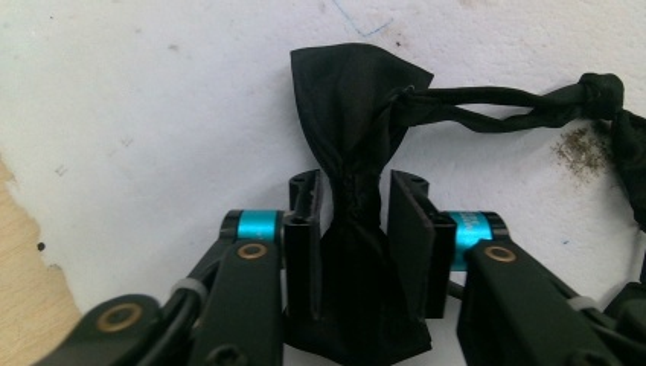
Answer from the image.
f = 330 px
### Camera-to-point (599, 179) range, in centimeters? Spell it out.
eleven centimetres

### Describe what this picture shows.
A black two-jawed gripper is positioned around the pinched middle of a black fabric bow tie lying on a marked white surface.

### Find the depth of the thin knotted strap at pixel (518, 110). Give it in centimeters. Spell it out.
twelve centimetres

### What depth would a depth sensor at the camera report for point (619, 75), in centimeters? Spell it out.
twelve centimetres

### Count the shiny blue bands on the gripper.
There are two shiny blue bands on the gripper.

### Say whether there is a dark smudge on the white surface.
Yes, there is.

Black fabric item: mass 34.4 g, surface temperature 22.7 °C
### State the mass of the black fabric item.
The black fabric item has a mass of 34.4 g.

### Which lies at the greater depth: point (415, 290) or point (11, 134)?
point (11, 134)

